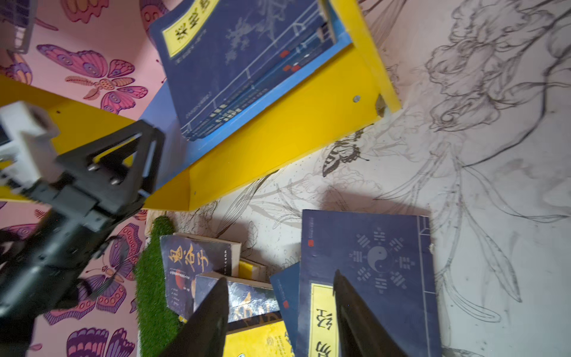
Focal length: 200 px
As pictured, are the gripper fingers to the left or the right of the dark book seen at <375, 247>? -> left
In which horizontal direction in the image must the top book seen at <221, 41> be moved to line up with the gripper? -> right
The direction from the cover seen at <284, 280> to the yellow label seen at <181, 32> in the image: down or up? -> up
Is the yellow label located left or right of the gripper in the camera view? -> left
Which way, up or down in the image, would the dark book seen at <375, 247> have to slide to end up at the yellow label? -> up
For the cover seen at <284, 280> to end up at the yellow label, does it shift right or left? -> left
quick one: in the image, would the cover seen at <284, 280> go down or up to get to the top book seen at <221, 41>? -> up
